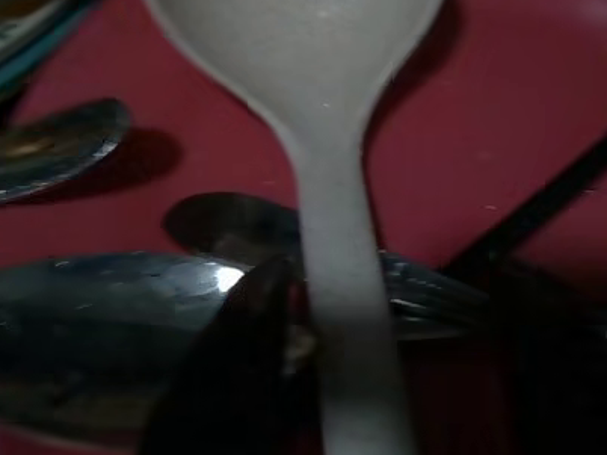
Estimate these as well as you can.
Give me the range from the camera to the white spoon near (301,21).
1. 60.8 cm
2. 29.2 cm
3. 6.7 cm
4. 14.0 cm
4.

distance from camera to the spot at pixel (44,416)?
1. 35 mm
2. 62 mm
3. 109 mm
3.

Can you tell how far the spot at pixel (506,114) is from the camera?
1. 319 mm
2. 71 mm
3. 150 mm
3.

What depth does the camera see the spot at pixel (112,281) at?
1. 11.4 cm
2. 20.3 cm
1.

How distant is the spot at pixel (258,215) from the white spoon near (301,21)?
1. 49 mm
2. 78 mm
1.

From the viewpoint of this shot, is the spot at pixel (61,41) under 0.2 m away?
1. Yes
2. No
1.

